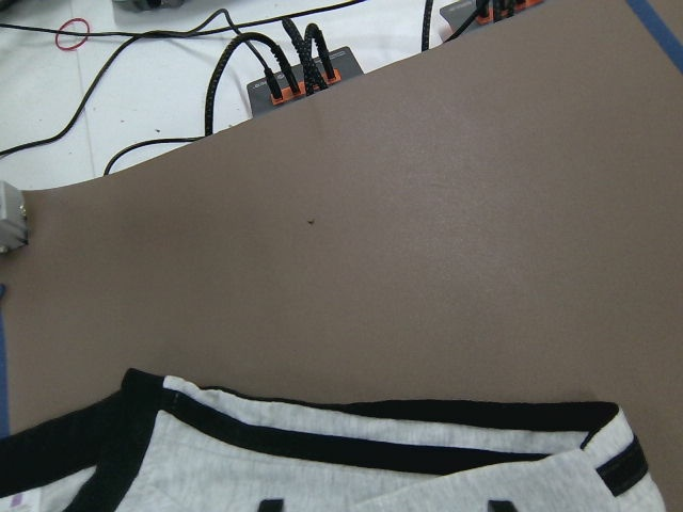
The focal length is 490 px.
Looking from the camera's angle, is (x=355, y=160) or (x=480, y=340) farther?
(x=355, y=160)

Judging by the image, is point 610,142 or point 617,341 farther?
point 610,142

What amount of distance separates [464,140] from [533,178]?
0.041 m

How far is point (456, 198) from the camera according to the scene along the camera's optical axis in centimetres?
25.5

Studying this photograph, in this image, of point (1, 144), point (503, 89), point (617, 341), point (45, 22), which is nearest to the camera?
point (617, 341)

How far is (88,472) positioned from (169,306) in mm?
85

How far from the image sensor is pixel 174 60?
1.536ft

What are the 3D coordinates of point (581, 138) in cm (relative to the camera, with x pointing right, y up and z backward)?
(12.3, 6.0, -25.5)

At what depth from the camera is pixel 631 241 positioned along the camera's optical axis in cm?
23.2

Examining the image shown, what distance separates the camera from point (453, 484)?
0.202 meters

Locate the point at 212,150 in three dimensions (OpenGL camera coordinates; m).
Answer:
(-0.077, 0.061, -0.291)

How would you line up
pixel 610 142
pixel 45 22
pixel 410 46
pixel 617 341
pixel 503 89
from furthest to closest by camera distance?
pixel 45 22 → pixel 410 46 → pixel 503 89 → pixel 610 142 → pixel 617 341

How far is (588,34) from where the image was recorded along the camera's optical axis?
27.7 centimetres

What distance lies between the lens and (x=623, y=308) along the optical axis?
0.726 ft

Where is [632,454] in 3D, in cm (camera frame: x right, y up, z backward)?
(10.9, -7.6, -18.5)

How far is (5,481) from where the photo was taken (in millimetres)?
238

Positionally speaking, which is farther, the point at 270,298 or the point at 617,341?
the point at 270,298

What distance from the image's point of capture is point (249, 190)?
0.278m

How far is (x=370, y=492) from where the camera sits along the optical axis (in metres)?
0.210

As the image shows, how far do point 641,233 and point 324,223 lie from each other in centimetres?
15.4

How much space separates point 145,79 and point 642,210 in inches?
16.81

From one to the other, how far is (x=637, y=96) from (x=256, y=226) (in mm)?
213

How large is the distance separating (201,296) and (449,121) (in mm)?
164
